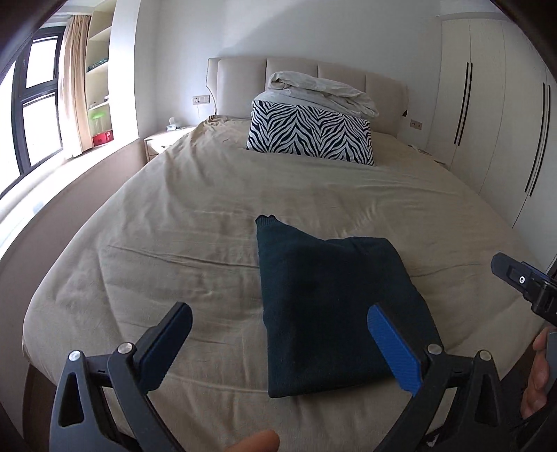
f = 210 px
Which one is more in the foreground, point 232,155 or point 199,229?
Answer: Point 199,229.
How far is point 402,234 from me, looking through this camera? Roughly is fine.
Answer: 458mm.
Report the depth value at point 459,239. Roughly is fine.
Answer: 458mm.
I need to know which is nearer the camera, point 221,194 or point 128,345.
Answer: Point 128,345.
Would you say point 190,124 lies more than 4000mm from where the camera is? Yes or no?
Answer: No.
